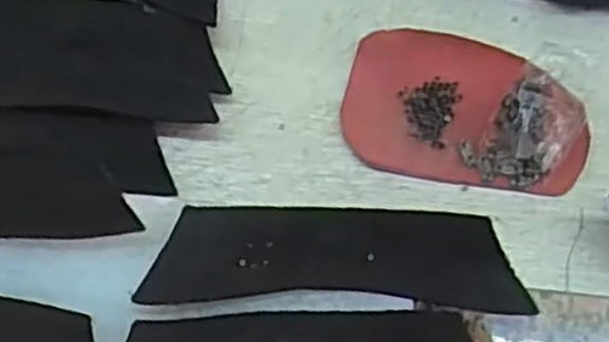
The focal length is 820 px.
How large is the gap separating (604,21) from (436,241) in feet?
0.99

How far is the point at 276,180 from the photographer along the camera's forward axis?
0.63 meters

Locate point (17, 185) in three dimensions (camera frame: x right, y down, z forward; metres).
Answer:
(-0.189, 0.010, 0.537)

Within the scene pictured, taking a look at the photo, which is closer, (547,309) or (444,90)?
(547,309)

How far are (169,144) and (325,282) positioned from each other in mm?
190

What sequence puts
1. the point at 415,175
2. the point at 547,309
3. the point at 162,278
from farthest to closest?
the point at 415,175 > the point at 547,309 > the point at 162,278

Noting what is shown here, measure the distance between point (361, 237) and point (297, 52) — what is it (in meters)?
0.21

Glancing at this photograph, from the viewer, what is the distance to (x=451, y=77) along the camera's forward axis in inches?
26.53

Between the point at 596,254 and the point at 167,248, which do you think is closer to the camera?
the point at 167,248

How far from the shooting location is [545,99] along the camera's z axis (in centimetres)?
64.5

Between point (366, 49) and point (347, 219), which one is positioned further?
point (366, 49)

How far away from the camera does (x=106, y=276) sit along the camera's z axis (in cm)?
50.8

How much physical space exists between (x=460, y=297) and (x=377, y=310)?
5.7 centimetres

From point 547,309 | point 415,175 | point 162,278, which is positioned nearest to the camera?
point 162,278

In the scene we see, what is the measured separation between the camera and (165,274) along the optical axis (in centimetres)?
51.2

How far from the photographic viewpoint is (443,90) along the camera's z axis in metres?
0.67

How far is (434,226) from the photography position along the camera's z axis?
1.762ft

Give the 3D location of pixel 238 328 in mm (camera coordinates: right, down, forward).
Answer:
(-40, 96, 504)

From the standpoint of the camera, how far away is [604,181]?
0.65 meters

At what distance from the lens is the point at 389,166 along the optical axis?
0.64m

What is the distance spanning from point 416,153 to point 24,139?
29.6cm

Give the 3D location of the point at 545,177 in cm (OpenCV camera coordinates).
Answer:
(18.6, 0.5, 63.9)

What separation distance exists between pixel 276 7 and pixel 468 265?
287 mm
